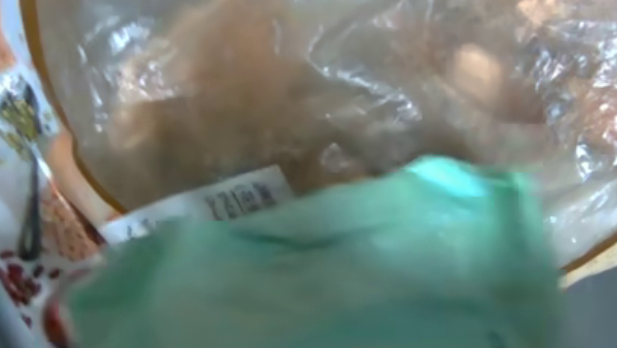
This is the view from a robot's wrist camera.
**Question:** How far off is the surface at [3, 300] from whoever took this picture (cm)?
**Answer:** 11.7

**Question:** Quick one: depth of the surface at [108, 247] (cm)?
**Answer:** 11.1

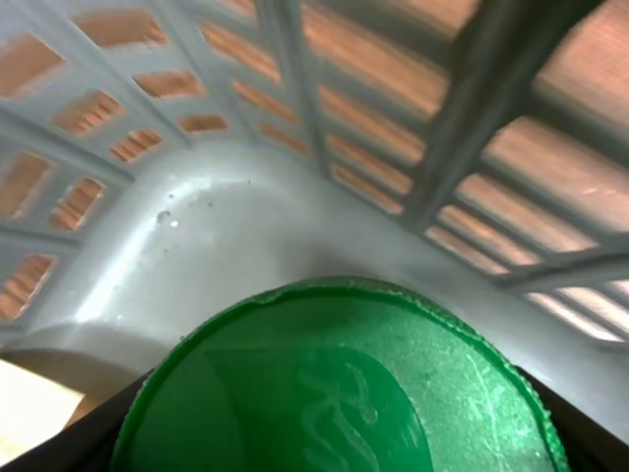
**Question:** How far off is the surface at [435, 315] from whoever took this picture (cm)?
**Answer:** 6.5

**Question:** Quick one: depth of the surface at [287, 205] (cm)?
**Answer:** 15.7

